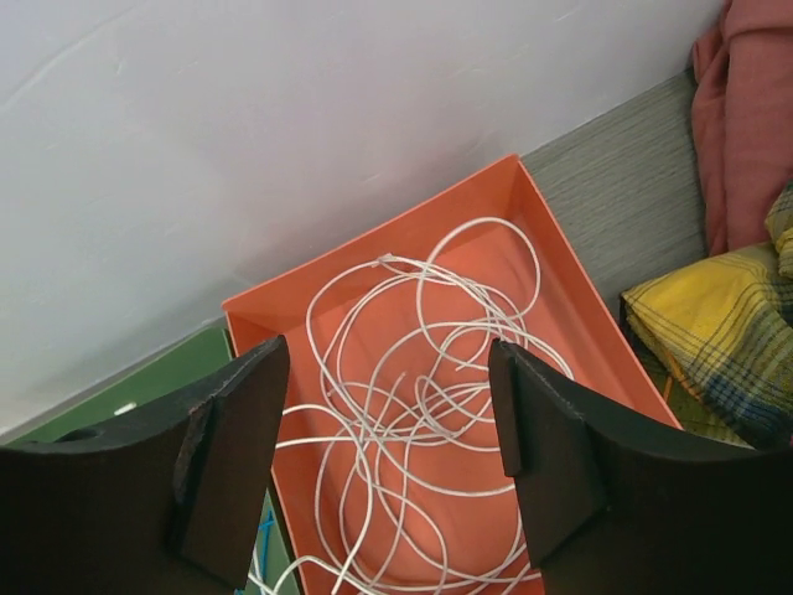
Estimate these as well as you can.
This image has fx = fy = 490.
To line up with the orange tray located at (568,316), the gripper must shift right.
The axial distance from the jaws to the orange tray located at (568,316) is 8.9 cm.
